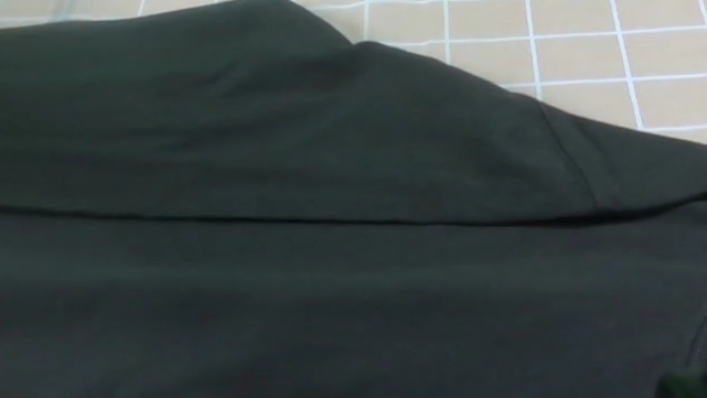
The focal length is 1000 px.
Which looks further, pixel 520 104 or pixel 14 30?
pixel 14 30

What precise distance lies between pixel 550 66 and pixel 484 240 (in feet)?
0.43

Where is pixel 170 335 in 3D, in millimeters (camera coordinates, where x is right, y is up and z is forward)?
(-81, -60, 442)

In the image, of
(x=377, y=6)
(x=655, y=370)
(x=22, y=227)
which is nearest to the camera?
(x=655, y=370)

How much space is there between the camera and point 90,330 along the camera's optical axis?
1.472 feet

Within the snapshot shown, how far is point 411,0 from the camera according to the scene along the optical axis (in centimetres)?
59.0

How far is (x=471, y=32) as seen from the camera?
566mm

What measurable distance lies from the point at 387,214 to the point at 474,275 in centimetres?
5.5

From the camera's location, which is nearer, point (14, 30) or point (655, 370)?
point (655, 370)

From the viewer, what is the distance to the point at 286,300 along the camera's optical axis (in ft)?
1.47

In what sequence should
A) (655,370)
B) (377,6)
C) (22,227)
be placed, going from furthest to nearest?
1. (377,6)
2. (22,227)
3. (655,370)

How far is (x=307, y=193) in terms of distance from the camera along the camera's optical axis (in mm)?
490

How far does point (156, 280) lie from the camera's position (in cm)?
46.1

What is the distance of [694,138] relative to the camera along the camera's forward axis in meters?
0.49

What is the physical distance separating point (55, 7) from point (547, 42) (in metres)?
0.30

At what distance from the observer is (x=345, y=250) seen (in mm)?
465

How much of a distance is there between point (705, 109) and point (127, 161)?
29.6cm

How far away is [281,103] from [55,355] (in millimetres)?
177

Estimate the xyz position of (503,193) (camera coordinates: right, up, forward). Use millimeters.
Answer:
(71, 3, 474)

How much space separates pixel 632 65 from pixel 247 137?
0.683ft

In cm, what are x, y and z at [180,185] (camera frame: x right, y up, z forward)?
(-8.7, 0.7, 50.3)

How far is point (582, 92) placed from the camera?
0.52 metres

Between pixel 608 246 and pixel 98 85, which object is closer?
pixel 608 246
